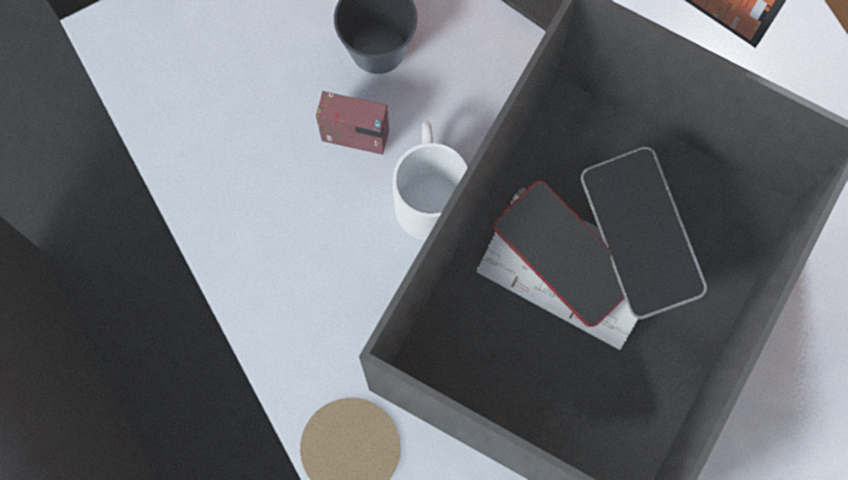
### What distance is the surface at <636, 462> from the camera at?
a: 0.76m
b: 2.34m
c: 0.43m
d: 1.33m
d: 1.33m

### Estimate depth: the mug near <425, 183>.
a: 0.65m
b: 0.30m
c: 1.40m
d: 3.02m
c: 1.40m

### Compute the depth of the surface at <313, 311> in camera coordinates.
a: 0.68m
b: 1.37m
b: 1.37m

